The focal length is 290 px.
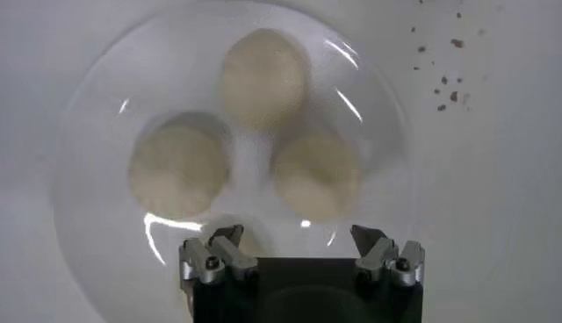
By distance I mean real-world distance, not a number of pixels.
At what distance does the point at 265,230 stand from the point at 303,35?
180mm

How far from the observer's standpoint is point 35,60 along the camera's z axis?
0.248 metres

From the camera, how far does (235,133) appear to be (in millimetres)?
265

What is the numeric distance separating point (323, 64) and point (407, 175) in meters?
0.136

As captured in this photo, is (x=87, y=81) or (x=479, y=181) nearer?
(x=87, y=81)

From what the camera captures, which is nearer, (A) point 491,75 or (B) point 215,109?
(B) point 215,109

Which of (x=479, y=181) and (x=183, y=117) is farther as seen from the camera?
(x=479, y=181)

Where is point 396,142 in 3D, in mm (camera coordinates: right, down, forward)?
(110, -20, 281)

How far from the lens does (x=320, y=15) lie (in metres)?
0.273

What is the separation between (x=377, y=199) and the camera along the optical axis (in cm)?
28.2

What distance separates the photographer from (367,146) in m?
0.276

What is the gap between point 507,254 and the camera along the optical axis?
304mm

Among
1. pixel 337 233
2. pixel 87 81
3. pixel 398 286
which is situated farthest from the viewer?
pixel 337 233

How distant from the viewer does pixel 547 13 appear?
0.298m

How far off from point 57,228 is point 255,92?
21.0 cm

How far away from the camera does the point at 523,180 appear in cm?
30.3

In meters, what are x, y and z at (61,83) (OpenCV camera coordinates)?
(-0.196, -0.070, 0.251)

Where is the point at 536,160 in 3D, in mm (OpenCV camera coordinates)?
(269, -3, 303)

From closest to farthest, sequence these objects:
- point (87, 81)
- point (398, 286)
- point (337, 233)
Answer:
point (398, 286), point (87, 81), point (337, 233)

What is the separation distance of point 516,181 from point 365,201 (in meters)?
0.169

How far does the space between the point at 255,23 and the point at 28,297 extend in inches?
12.35

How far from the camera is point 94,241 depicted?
253 millimetres

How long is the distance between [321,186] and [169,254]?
155 millimetres
